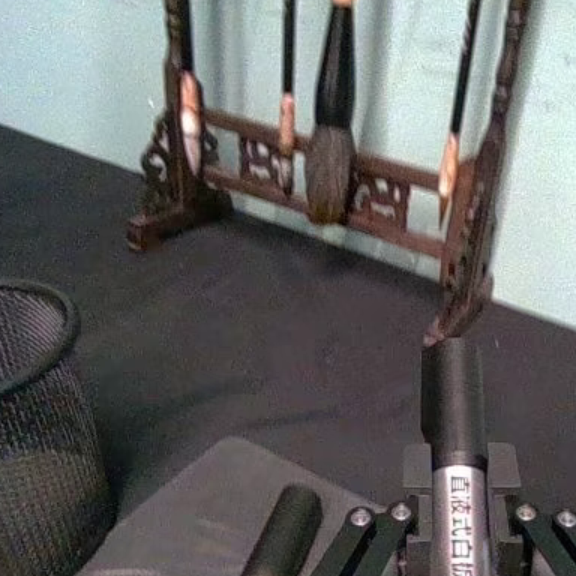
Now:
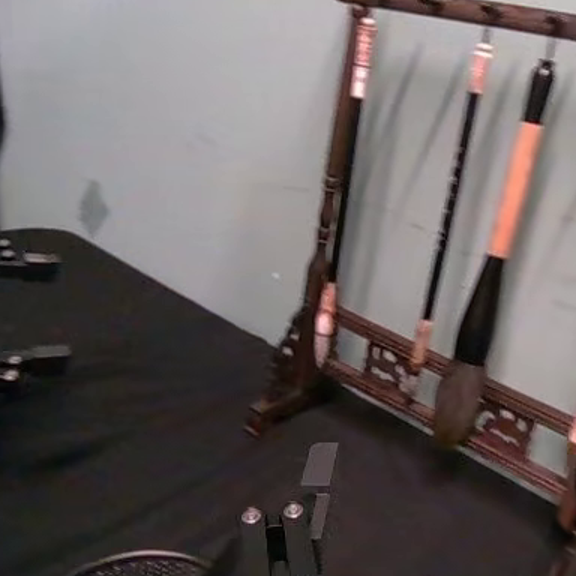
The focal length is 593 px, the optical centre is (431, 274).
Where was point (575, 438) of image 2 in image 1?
[444, 188]
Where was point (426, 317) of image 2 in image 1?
[286, 91]
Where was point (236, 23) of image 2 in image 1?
out of view
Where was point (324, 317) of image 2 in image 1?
[188, 115]
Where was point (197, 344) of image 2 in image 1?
[74, 183]
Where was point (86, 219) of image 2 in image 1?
out of view
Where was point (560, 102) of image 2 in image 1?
out of view
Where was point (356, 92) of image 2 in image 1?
out of view
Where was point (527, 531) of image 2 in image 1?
[418, 304]
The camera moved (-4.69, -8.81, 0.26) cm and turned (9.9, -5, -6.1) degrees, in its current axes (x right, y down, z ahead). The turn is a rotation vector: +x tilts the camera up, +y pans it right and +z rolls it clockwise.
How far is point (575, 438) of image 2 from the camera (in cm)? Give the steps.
In image 1: (444, 188)
Lens distortion: small
With the camera's turn undone = (444, 188) rotated by (-9.9, 5, 6.1) degrees = (499, 295)
Parallax in y = 295 - 438 = -143 px
Pixels from centre = 295 - 274 = 21 px
Depth = (focal length * move down - pixels from centre * move ahead) / parallax = (593 * (-8.81) - 21 * 0.26) / (-143) = (-5224.33 - 5.46) / (-143) = -5229.79 / (-143) = 36.6 cm
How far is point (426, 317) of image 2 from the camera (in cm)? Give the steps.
In image 1: (286, 91)
Lens distortion: small
With the camera's turn undone = (286, 91) rotated by (-9.9, 5, 6.1) degrees = (358, 190)
Parallax in y = 190 - 317 = -127 px
Pixels from centre = 190 - 274 = -84 px
Depth = (focal length * move down - pixels from centre * move ahead) / parallax = (593 * (-8.81) - (-84) * 0.26) / (-127) = (-5224.33 - (-21.84)) / (-127) = -5202.49 / (-127) = 41.0 cm
